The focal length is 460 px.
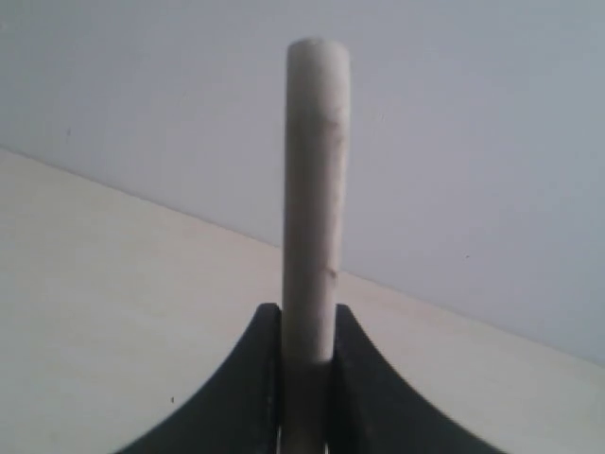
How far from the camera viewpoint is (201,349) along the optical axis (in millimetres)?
373

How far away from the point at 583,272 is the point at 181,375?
1.534 ft

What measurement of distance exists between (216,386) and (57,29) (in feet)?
1.42

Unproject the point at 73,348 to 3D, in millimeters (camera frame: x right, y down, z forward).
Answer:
(-159, 97, 328)

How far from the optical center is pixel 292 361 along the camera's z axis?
8.6cm

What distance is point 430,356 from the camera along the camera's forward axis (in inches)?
19.43

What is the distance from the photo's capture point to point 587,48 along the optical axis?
0.42m

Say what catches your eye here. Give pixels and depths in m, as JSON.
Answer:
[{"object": "pale wooden-handled paint brush", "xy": [317, 170], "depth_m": 0.075}]

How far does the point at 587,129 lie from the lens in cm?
46.0

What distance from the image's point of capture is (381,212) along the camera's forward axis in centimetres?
50.9

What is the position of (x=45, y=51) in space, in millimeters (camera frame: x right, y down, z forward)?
(-230, -142, 424)

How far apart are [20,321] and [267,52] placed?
0.29 metres

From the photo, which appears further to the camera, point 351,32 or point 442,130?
point 442,130

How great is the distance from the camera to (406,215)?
0.51m

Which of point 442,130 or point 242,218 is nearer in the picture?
point 442,130

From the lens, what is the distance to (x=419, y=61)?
0.43 metres

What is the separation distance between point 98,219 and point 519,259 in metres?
0.46
